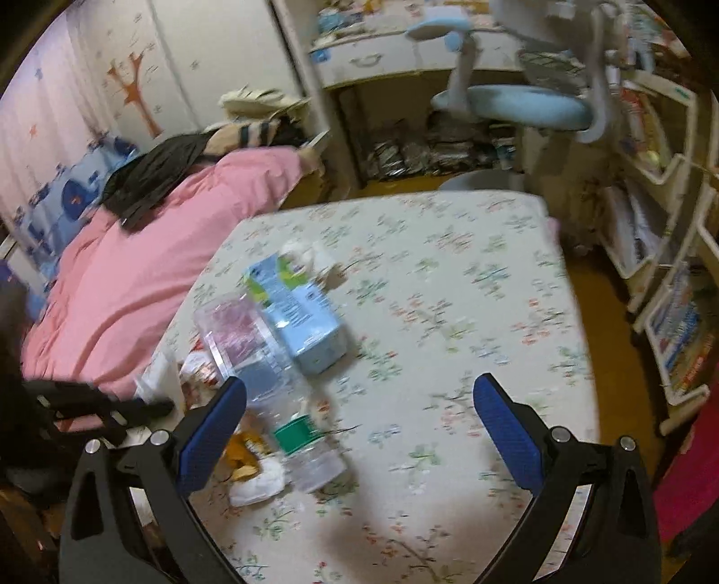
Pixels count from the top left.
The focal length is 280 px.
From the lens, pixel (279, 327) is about 9.0 inches away.
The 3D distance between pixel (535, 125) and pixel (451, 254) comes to 15.8 inches.
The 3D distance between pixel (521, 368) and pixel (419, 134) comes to 57.1 inches.
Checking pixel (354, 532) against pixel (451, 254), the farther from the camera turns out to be pixel (451, 254).
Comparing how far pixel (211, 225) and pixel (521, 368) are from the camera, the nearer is pixel (521, 368).
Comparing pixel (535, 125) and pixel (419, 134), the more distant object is pixel (419, 134).
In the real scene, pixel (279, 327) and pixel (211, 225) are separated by 14.5 inches, point to point.
